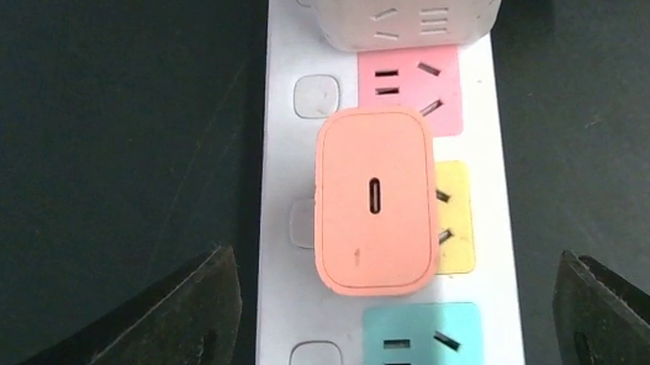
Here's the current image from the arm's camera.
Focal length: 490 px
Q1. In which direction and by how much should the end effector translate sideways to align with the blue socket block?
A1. right by 0.7 centimeters

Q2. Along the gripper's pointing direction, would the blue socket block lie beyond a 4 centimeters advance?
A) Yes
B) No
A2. B)

